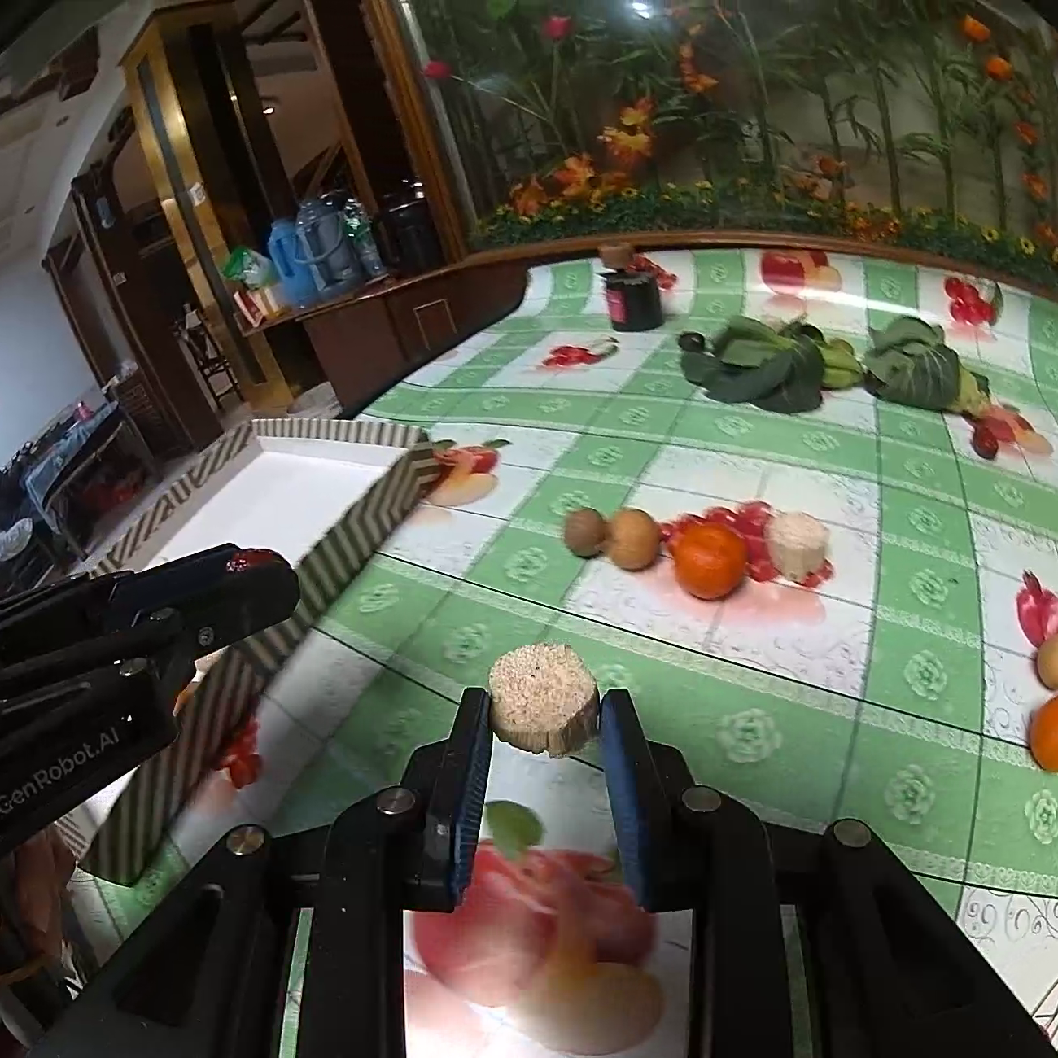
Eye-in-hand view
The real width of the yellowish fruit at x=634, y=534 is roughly 2cm.
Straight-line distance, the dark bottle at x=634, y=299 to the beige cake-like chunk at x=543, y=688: 45cm.
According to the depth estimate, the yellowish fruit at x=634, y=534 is 22cm from the camera.
